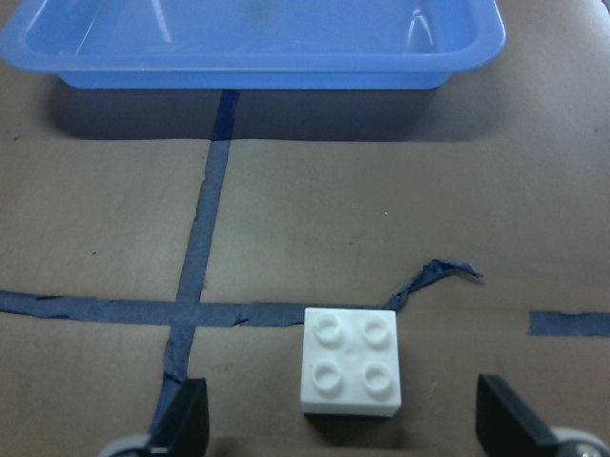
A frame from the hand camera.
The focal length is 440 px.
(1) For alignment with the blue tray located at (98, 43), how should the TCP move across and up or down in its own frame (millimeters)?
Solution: 142 millimeters left, 160 millimeters up
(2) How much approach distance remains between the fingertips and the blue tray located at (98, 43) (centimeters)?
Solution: 13.4 centimeters
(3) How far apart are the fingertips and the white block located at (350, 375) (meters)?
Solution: 0.019 meters
